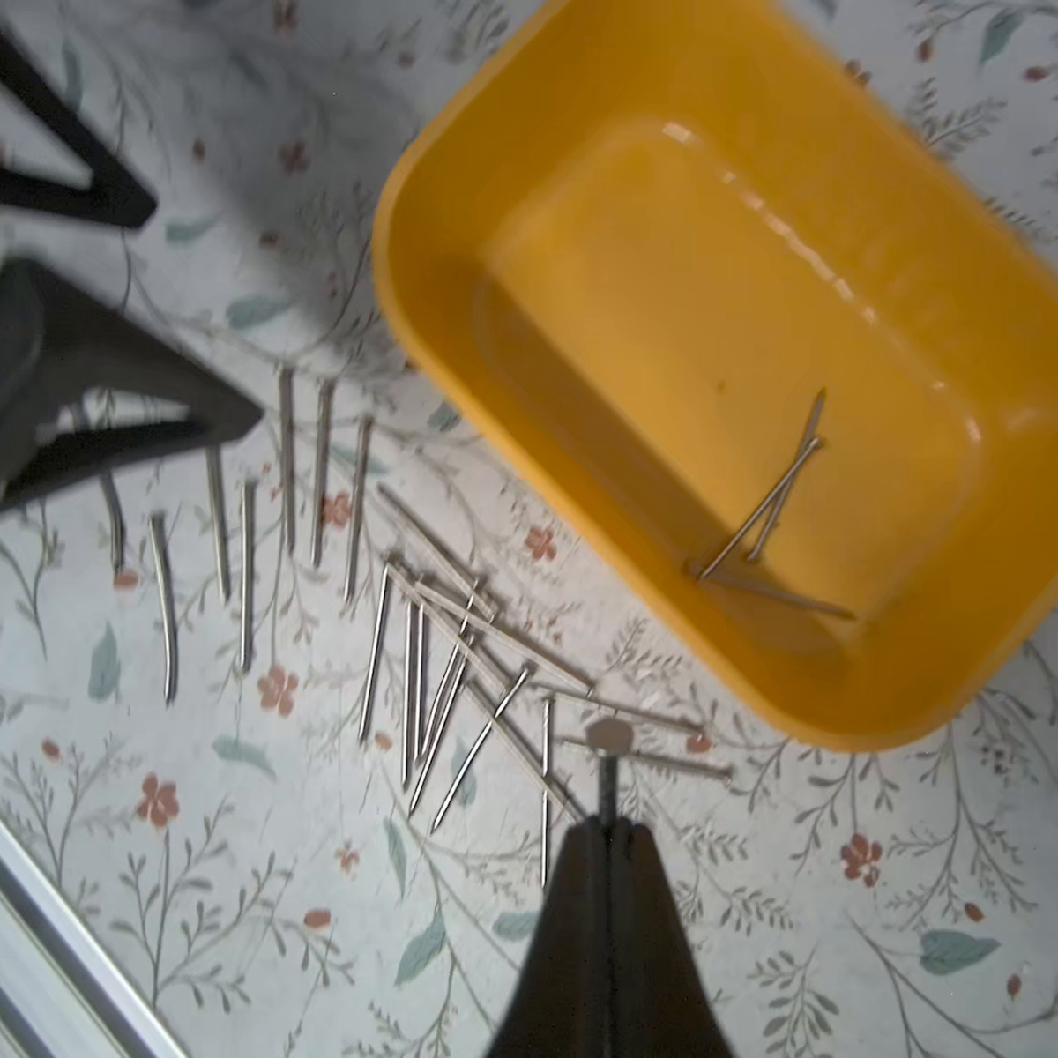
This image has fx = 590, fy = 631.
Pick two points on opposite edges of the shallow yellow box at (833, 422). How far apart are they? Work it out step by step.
True span ≈ 24.4 cm
Edges: (481, 72), (1037, 624)
Span in pixels = sqrt((1037 - 481)^2 + (624 - 72)^2) = 783 px
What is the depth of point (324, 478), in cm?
25.0
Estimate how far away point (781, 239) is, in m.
0.257
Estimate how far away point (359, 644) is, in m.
0.245
